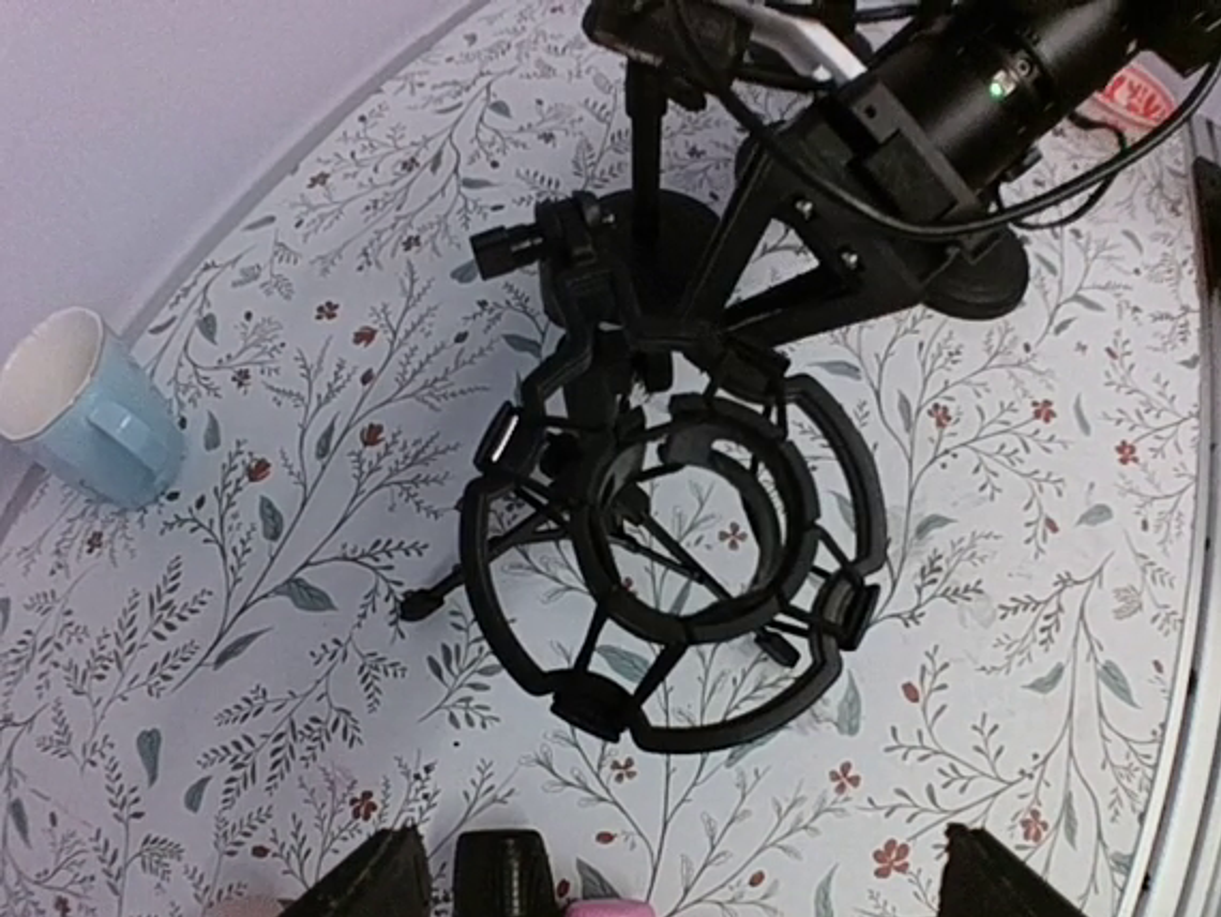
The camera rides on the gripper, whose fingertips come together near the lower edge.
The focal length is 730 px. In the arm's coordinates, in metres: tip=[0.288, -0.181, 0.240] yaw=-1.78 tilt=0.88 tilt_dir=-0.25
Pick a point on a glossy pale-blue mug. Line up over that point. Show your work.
Glossy pale-blue mug: pixel (82, 408)
Where the gripper would land: (660, 837)
Error right in the image ≈ -0.287 m
Error up in the image ≈ 0.165 m
Image right, in the arm's axes = (cos(yaw), sin(yaw)) = (cos(-1.78), sin(-1.78)) = (-0.208, -0.978)
Image up, in the arm's axes = (-sin(yaw), cos(yaw)) = (0.978, -0.208)
Move = error right × image right + error up × image up = -0.287 × (-0.208, -0.978) + 0.165 × (0.978, -0.208) = (0.221, 0.246) m
Goal = tip + move = (0.288, -0.181) + (0.221, 0.246) = (0.509, 0.065) m
Length of the move = √(0.221² + 0.246²) = 0.331 m
Lined up before the move (within 0.02 m)? 0.331 ≥ 0.02, so no
